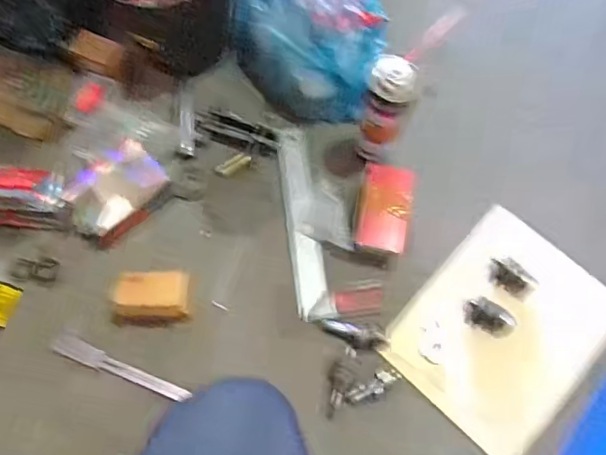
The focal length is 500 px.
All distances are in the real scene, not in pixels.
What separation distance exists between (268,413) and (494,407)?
1.080 ft

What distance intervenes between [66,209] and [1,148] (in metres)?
0.17

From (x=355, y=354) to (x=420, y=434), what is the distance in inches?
5.05

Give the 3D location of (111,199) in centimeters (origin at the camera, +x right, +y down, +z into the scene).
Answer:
(-27.0, -4.0, 70.6)

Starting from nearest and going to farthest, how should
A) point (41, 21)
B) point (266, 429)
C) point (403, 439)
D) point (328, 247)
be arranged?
point (266, 429) < point (403, 439) < point (328, 247) < point (41, 21)

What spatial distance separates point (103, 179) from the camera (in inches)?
27.18

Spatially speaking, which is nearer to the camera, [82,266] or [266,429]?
[266,429]

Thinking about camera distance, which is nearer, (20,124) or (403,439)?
(403,439)

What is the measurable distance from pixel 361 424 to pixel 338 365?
0.08 meters

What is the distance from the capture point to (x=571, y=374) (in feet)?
2.20

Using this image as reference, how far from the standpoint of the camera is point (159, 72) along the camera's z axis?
82.2 centimetres

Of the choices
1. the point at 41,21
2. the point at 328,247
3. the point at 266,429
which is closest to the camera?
the point at 266,429

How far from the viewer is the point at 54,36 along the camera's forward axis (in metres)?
0.81

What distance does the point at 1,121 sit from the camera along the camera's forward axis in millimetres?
770

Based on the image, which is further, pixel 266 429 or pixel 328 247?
pixel 328 247

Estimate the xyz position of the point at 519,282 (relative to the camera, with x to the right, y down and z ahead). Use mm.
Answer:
(309, 78, 716)

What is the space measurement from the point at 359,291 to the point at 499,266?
0.690 ft

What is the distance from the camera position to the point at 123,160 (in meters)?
0.70

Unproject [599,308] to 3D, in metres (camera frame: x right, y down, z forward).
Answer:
(0.400, 0.109, 0.676)

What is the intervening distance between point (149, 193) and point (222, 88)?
21.4 centimetres

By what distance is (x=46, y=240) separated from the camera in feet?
2.41

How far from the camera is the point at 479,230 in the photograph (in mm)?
772

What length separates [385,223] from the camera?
2.358ft
